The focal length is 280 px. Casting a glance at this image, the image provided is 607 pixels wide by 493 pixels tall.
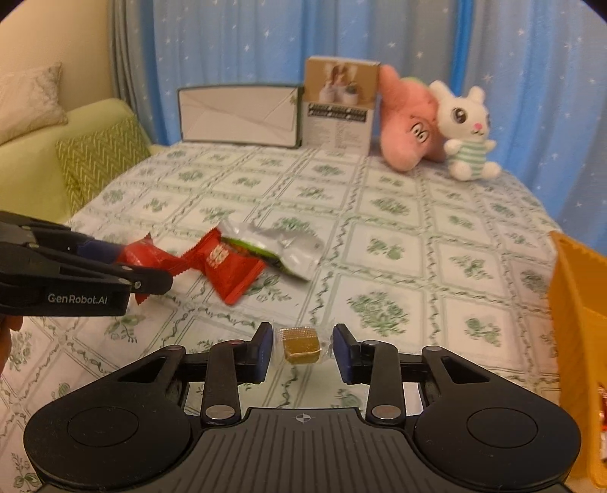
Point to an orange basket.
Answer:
(577, 303)

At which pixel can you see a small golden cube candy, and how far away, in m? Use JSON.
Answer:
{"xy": [302, 343], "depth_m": 0.135}

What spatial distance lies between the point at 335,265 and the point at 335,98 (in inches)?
13.77

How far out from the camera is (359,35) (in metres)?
0.576

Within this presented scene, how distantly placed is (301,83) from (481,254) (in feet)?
1.398

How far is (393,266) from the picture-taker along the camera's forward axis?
0.268 meters

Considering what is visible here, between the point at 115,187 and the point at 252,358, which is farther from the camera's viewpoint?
the point at 115,187

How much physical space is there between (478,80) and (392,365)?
28.02 inches

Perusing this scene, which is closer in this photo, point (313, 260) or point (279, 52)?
point (313, 260)

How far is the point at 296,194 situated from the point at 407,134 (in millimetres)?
244

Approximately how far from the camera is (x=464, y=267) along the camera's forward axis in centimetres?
27.0

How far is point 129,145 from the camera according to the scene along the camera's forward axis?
3.172 feet

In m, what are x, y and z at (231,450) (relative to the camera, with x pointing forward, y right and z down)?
(0.045, -0.014, 0.036)

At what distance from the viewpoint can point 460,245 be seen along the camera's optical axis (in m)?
0.298

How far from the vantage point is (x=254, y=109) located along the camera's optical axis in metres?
0.480

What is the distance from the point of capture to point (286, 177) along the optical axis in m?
0.408

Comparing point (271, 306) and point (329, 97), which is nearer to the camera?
point (271, 306)

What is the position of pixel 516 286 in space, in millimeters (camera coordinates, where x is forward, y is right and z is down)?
(248, 237, 27)

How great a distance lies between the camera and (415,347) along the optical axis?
199 mm
